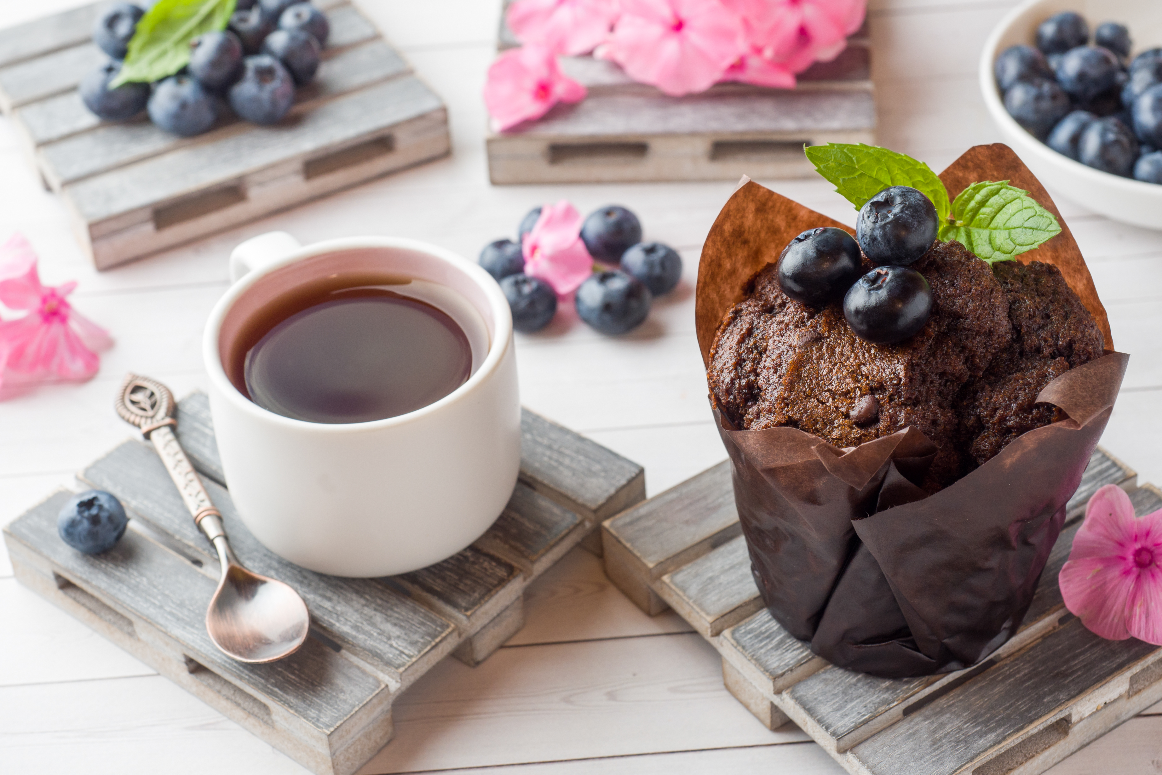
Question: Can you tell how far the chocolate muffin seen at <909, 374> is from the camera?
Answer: 31.6 centimetres.

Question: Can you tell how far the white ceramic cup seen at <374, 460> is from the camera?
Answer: 33.9 centimetres.

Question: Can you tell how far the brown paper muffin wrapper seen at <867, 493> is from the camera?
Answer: 31.6 centimetres.

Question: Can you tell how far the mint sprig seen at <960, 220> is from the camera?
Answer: 33.5 centimetres.

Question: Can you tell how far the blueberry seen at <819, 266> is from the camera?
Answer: 31.6 centimetres.

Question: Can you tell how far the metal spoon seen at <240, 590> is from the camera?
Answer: 36.4 centimetres.

